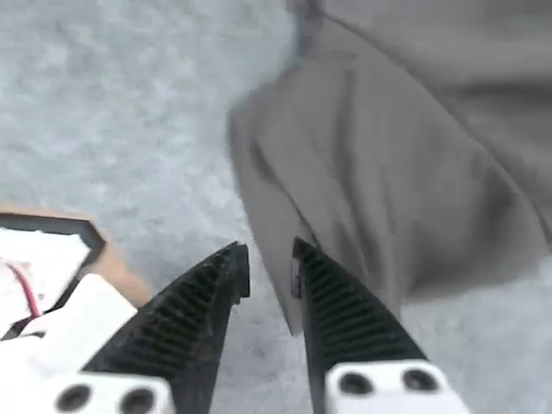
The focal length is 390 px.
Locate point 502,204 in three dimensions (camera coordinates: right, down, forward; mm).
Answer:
(97, 1, 165)

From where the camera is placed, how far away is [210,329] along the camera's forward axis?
9.4 cm

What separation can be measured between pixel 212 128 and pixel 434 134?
8.5cm

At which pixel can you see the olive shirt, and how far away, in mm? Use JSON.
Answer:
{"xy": [379, 189], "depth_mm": 161}

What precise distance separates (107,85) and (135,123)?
1.6cm

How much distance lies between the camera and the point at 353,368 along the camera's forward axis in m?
0.077

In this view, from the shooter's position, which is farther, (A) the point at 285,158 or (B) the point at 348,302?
(A) the point at 285,158

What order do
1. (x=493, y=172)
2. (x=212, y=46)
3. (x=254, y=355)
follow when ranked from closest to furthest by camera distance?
(x=212, y=46), (x=493, y=172), (x=254, y=355)

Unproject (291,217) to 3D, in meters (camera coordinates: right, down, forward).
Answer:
(0.008, 0.007, 0.166)

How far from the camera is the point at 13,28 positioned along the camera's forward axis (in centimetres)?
13.3

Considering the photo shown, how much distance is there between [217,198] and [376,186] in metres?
0.065

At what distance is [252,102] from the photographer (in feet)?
0.477

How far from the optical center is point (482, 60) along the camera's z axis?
14.1 cm

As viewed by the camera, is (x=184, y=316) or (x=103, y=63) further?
(x=103, y=63)

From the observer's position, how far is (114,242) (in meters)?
0.170

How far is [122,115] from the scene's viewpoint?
0.480ft

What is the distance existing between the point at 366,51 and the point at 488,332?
151 millimetres

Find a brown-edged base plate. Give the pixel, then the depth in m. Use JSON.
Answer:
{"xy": [52, 236], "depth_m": 0.163}

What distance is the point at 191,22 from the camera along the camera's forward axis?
0.439 ft
